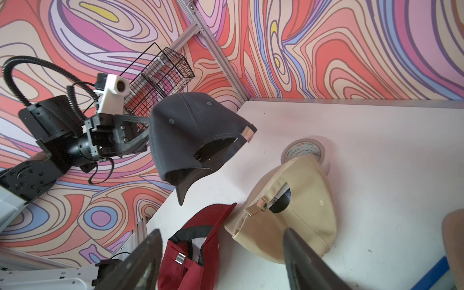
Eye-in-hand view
Prompt: If you listed the objects in the order a Hebrew reader scans a line, which comes last, the beige cap at pixel (257,227) or the metal buckle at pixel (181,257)?
(A) the beige cap
(B) the metal buckle
Response: (B) the metal buckle

Prompt: If you traced a finger across the picture starting from its right side, would it hit the beige cap at pixel (257,227) after the metal buckle?
(A) yes
(B) no
Response: (B) no

